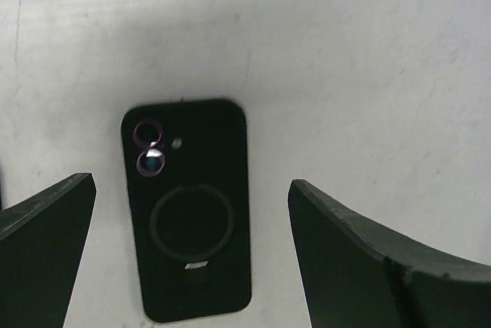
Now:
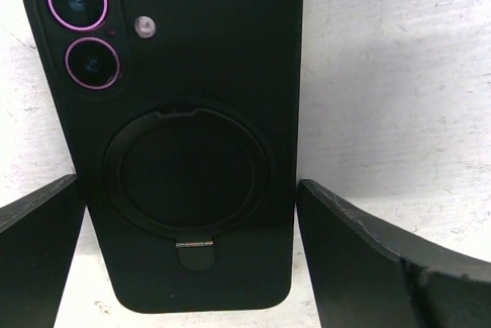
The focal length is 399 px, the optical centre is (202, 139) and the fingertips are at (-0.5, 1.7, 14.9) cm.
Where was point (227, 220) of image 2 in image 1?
[215, 249]
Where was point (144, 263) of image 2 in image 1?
[165, 283]
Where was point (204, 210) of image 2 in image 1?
[202, 242]
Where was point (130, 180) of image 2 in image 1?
[163, 226]
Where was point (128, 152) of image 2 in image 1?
[163, 209]
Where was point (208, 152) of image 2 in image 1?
[205, 208]
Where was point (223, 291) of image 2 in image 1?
[212, 301]
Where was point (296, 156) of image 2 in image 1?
[249, 214]
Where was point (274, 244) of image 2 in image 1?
[241, 266]
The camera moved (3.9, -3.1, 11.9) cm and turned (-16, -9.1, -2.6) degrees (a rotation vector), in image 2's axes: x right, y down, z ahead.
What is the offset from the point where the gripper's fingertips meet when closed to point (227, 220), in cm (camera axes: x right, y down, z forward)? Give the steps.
Match in image 1: (215, 249)
Lens distortion: small
Corrected for the turn = (215, 249) rotated by (16, 9.1, 2.6) degrees = (276, 137)
Disparity in y = 137 - 220 = -83 px
Pixels from centre = 137 - 139 = -2 px
Depth = (focal length × move down - pixels from centre × move ahead) / disparity = (399 × (-3.1) - (-2) × 11.9) / (-83) = (-1236.9 - (-23.8)) / (-83) = -1213.1 / (-83) = 14.6 cm
Right of the camera = (x - centre x) × depth / focal length = (227 - 202) × 14.6 / 399 = 0.9 cm
Down from the camera = (y - centre y) × depth / focal length = (220 - 139) × 14.6 / 399 = 3.0 cm
From the fingertips = (right, down, depth) - fingertips = (0.9, 3.0, 14.6) - (-0.5, 1.7, 14.9) = (1.4, 1.3, -0.3) cm
Would the fingertips close on that exact spot? yes
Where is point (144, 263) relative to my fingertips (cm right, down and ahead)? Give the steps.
Match in image 1: (165, 283)
Lens distortion: small
Corrected for the turn = (165, 283) rotated by (16, 9.1, 2.6) degrees = (226, 165)
Disparity in y = 165 - 263 = -98 px
Pixels from centre = 165 - 139 = 26 px
Depth = (focal length × move down - pixels from centre × move ahead) / disparity = (399 × (-3.1) - 26 × 11.9) / (-98) = (-1236.9 - 309.4) / (-98) = -1546.3 / (-98) = 15.8 cm
Right of the camera = (x - centre x) × depth / focal length = (144 - 202) × 15.8 / 399 = -2.3 cm
Down from the camera = (y - centre y) × depth / focal length = (263 - 139) × 15.8 / 399 = 4.9 cm
From the fingertips = (right, down, depth) - fingertips = (-2.3, 4.9, 15.8) - (-0.5, 1.7, 14.9) = (-1.8, 3.2, 0.9) cm
Would the fingertips close on that exact spot? no
